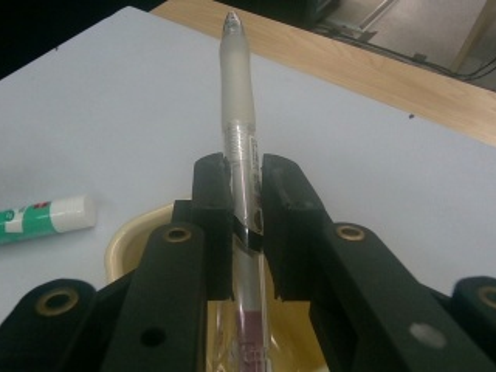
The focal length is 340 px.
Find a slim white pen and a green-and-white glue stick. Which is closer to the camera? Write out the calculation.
Slim white pen: at (239, 127), depth ≈ 10.4 cm
Green-and-white glue stick: at (6, 227), depth ≈ 24.6 cm
Comparison: 10.4 < 24.6
Answer: slim white pen
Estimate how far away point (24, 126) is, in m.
0.345
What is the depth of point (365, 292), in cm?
5.8
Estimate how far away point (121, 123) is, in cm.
33.5
